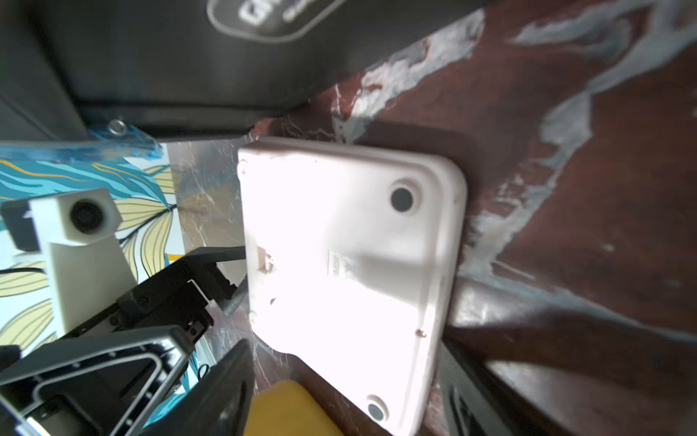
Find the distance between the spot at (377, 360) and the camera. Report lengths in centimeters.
About 10.4 cm from the camera.

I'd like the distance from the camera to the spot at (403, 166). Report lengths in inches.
Depth: 3.2 in.

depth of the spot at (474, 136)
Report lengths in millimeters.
About 77 mm.

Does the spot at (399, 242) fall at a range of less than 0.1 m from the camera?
Yes

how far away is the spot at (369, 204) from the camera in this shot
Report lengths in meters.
0.090 m.

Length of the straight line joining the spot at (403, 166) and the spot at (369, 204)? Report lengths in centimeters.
It's about 1.8 cm.

